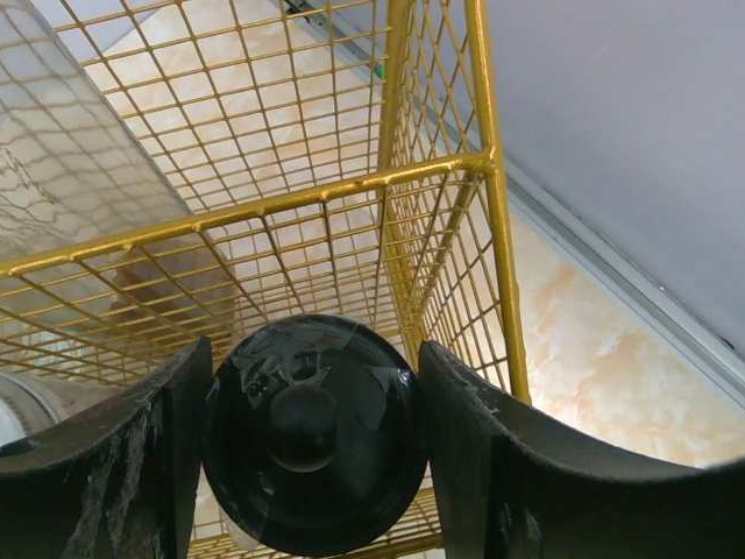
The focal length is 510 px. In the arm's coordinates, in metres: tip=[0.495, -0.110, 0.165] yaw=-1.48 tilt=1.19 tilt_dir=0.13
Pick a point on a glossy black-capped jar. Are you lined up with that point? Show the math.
Glossy black-capped jar: at (312, 439)
Where the gripper would land, going straight down: (318, 352)
Offset right in the picture ≈ 0.003 m
Offset up in the picture ≈ -0.025 m
Picture right, in the arm's axes = (cos(yaw), sin(yaw)) = (cos(-1.48), sin(-1.48)) = (0.091, -0.996)
Picture up, in the arm's axes = (-sin(yaw), cos(yaw)) = (0.996, 0.091)
Move = offset right × picture right + offset up × picture up = 0.003 × (0.091, -0.996) + (-0.025) × (0.996, 0.091) = (-0.025, -0.005) m
Goal = tip + move = (0.495, -0.110) + (-0.025, -0.005) = (0.470, -0.115) m
Distance to move = √((-0.025)² + (-0.005)²) = 0.025 m
Lined up (within 0.02 m)? 0.025 ≥ 0.02, so no
